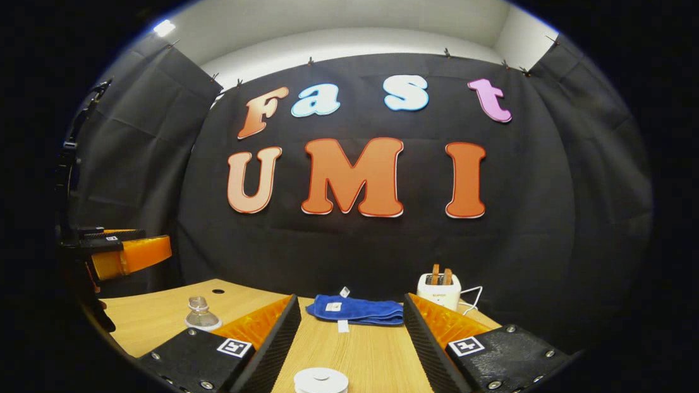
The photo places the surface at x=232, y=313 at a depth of 471 mm.
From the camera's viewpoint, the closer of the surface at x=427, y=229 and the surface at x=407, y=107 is the surface at x=427, y=229.
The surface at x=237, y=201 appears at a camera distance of 796 mm.
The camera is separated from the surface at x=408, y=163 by 684 mm.
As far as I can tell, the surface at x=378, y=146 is 717 mm from the camera.
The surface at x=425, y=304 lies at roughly 117 mm from the camera.
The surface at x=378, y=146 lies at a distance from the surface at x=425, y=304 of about 670 mm.
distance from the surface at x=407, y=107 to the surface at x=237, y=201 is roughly 868 mm
